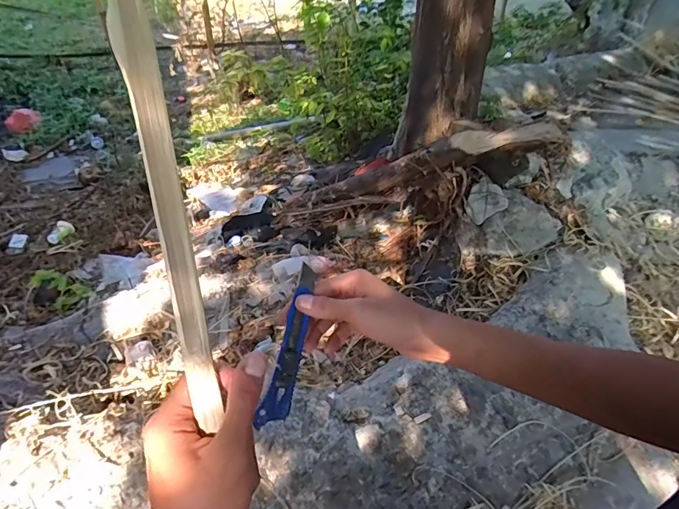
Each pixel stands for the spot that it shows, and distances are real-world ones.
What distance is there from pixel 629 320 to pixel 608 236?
0.268m

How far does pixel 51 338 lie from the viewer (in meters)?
1.210

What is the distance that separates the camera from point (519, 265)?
109.6cm

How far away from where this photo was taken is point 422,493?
0.692 m

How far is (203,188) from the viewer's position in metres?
2.159

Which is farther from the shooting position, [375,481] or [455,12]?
[455,12]

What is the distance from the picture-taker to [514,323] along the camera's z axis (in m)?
0.916

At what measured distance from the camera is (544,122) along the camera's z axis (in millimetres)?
928

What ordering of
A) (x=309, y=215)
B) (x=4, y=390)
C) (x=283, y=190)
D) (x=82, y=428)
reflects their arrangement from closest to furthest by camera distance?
(x=82, y=428)
(x=4, y=390)
(x=309, y=215)
(x=283, y=190)

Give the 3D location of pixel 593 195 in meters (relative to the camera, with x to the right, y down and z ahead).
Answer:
(0.737, -0.171, 1.209)

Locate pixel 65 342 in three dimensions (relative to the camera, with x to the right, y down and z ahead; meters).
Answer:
(-0.756, 0.243, 1.198)

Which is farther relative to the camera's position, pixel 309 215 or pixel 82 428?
pixel 309 215

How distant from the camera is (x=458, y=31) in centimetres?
119.1

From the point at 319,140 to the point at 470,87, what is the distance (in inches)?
46.61

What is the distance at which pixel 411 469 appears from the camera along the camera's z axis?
0.708 metres

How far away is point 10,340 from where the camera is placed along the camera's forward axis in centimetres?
122.5

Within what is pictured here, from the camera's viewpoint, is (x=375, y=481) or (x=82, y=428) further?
(x=82, y=428)

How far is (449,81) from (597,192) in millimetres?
543

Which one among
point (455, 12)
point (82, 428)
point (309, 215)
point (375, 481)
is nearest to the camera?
point (375, 481)

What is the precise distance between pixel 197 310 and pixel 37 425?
736mm

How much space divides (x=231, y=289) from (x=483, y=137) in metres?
0.811

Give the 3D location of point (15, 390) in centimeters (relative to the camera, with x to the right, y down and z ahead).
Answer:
(-78.3, 32.9, 105.0)

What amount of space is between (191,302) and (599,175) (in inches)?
51.72
